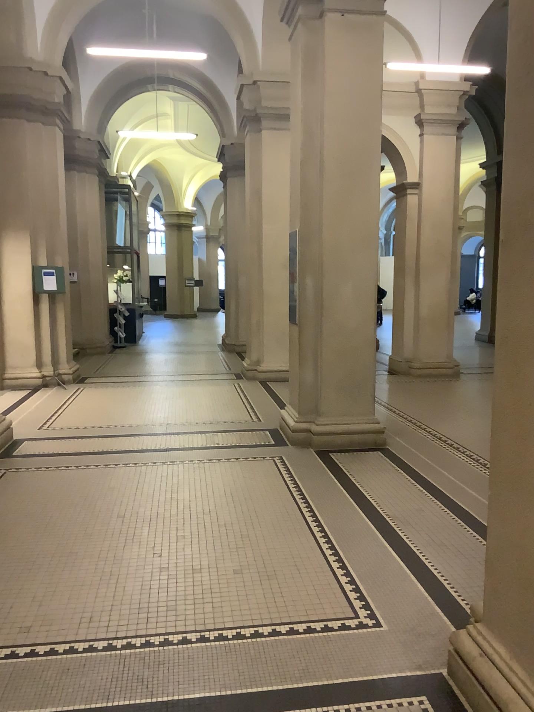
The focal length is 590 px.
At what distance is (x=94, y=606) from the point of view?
9.27ft

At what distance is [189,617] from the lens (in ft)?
8.99

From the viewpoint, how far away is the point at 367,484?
4551 mm

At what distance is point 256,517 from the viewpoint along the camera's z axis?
3916 millimetres

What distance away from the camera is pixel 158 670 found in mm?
2371

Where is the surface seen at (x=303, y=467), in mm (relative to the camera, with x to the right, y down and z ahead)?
(313, 1001, 4973)

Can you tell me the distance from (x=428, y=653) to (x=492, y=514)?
76cm

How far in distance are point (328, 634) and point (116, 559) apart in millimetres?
1307

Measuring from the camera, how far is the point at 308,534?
365 centimetres

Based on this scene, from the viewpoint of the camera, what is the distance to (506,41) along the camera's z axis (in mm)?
2029

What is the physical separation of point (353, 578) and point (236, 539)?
2.62ft

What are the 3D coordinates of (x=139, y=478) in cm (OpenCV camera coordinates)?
(-100, 102, 466)

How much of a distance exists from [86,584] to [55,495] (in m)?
1.40

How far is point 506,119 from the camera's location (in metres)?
2.01

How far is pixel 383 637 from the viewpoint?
259cm

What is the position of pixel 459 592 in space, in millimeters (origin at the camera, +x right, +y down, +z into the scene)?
(973, 1231, 2982)
